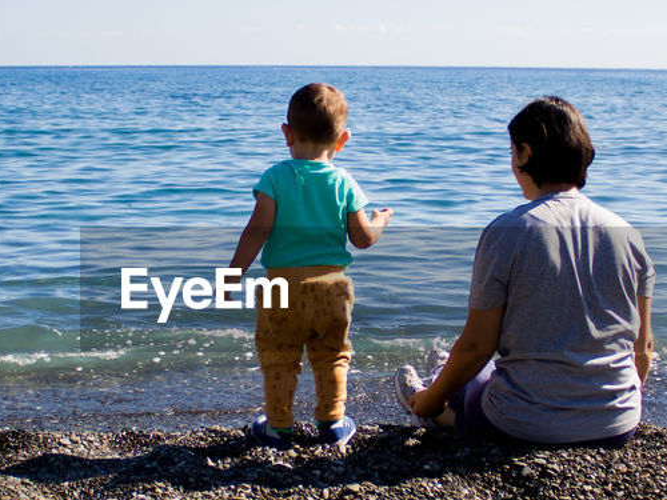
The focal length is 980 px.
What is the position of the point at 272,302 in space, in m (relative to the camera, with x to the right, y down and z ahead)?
(-0.30, 0.26, 4.85)

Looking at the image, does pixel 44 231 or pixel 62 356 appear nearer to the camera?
pixel 62 356

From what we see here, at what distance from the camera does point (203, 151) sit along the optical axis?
1000 inches

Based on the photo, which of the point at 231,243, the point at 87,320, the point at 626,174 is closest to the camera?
the point at 87,320

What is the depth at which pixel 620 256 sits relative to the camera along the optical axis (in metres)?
4.39

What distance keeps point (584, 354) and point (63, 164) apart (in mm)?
18938

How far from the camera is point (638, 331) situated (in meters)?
4.55

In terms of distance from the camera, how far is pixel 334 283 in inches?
190

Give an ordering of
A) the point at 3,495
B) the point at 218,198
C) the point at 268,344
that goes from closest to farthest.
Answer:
the point at 3,495 → the point at 268,344 → the point at 218,198

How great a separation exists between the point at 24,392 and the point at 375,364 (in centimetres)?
270

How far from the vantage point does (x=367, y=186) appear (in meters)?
18.6

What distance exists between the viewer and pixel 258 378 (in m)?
7.56

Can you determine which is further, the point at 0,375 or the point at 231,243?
the point at 231,243

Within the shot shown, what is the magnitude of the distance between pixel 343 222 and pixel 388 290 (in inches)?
213

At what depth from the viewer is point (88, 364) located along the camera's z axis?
7.78 meters

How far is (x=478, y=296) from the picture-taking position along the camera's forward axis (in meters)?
4.47

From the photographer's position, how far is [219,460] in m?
4.83

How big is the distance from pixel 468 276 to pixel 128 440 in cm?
615

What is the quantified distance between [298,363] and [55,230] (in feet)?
30.5

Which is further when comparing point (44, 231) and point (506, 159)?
point (506, 159)

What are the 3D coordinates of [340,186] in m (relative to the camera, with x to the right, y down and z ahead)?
(0.04, -0.31, 4.74)

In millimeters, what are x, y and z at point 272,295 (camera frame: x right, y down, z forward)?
(-301, 229, 4843)

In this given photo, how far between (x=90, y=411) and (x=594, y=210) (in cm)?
392
